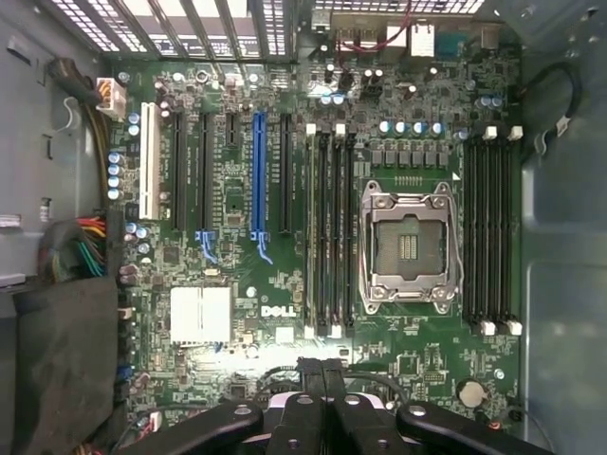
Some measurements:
Seen from the camera, point column 470, row 27 lies at a depth of 27.0 centimetres.
The range from the camera to point column 543, row 320 is 27.1 centimetres.
The camera is separated from point column 337, row 300 by 28.8 centimetres.
